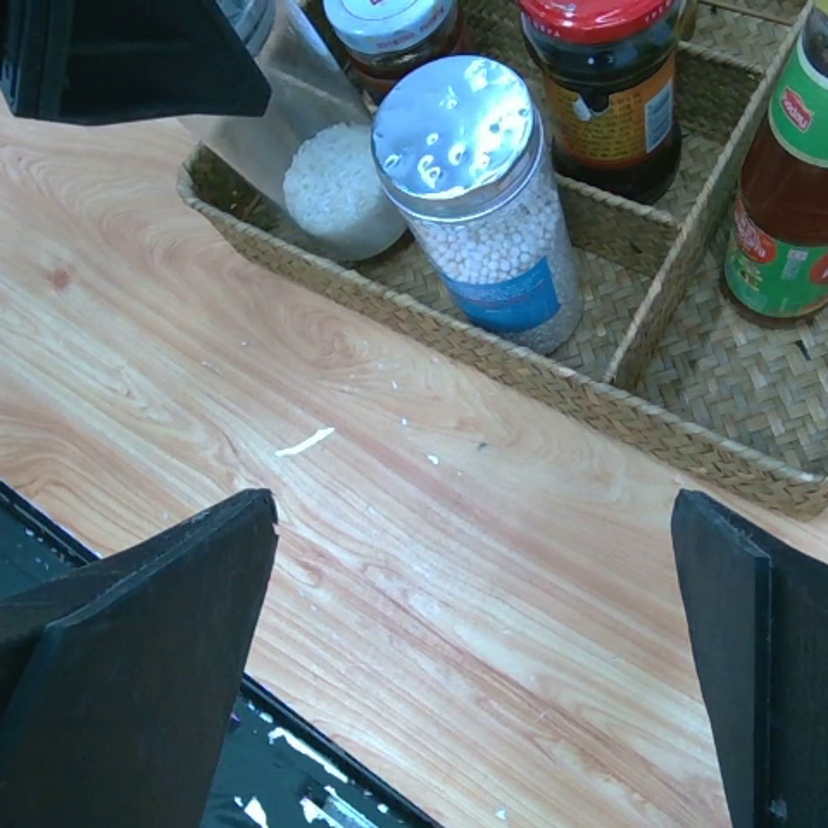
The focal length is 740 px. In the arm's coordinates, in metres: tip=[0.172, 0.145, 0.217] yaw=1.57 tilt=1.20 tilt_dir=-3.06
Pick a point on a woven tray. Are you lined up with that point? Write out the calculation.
Woven tray: pixel (752, 404)
Where the gripper would land, going straight down: (573, 596)
Error right in the picture ≈ 0.087 m
Error up in the picture ≈ 0.086 m
Picture right, in the arm's axes = (cos(yaw), sin(yaw)) = (cos(1.57), sin(1.57)) = (0.001, 1.000)
Picture up, in the arm's axes = (-sin(yaw), cos(yaw)) = (-1.000, 0.001)
Move = error right × picture right + error up × picture up = 0.087 × (0.001, 1.000) + 0.086 × (-1.000, 0.001) = (-0.086, 0.087) m
New position = tip + move = (0.172, 0.145) + (-0.086, 0.087) = (0.086, 0.232) m
Length of the move = √((-0.086)² + 0.087²) = 0.122 m
Lined up (within 0.02 m)? 0.122 ≥ 0.02, so no
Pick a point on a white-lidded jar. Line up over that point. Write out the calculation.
White-lidded jar: pixel (459, 142)
Where the gripper would land, going straight down: (573, 596)
Error right in the picture ≈ -0.018 m
Error up in the picture ≈ 0.131 m
Picture right, in the arm's axes = (cos(yaw), sin(yaw)) = (cos(1.57), sin(1.57)) = (0.001, 1.000)
Picture up, in the arm's axes = (-sin(yaw), cos(yaw)) = (-1.000, 0.001)
Move = error right × picture right + error up × picture up = -0.018 × (0.001, 1.000) + 0.131 × (-1.000, 0.001) = (-0.131, -0.018) m
New position = tip + move = (0.172, 0.145) + (-0.131, -0.018) = (0.041, 0.127) m
Length of the move = √((-0.131)² + (-0.018)²) = 0.132 m
Lined up before moving (within 0.02 m)? 0.132 ≥ 0.02, so no
